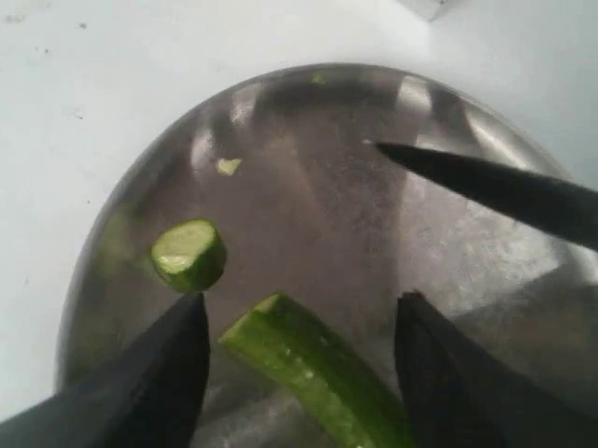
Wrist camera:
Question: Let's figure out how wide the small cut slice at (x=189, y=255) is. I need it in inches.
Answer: 1.1 in.

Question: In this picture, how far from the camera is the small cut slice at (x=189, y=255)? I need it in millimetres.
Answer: 172 mm.

